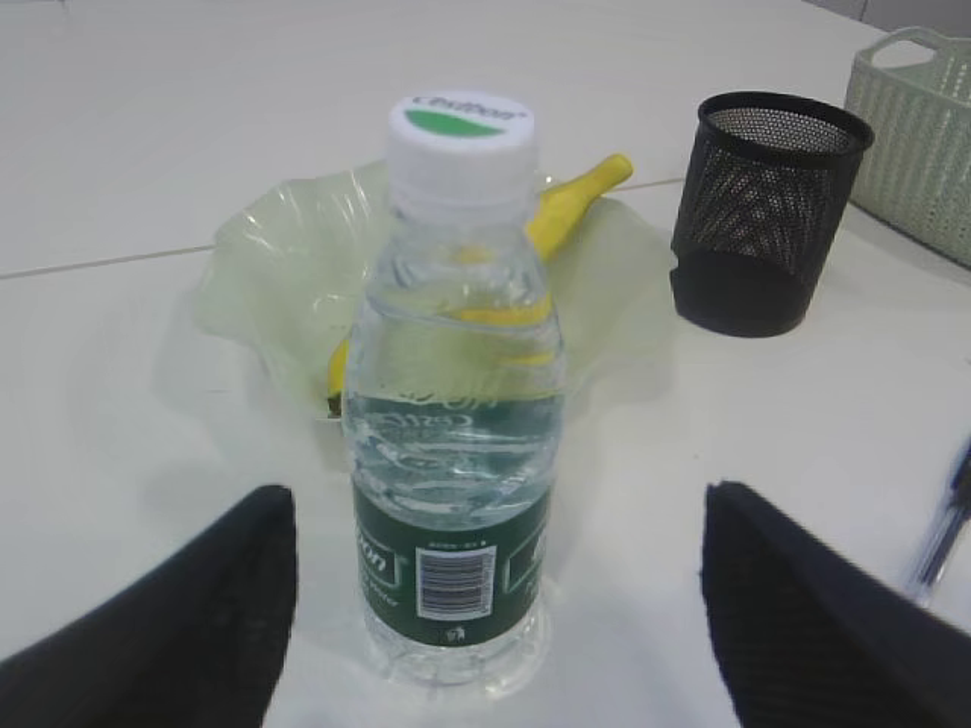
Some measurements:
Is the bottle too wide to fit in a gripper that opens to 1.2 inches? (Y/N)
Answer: Y.
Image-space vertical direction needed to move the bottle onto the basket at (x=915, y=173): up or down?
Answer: Up.
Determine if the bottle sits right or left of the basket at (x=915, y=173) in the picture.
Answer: Left.
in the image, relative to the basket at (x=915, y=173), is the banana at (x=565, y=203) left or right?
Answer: Left.
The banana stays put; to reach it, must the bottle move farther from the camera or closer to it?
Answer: Farther.
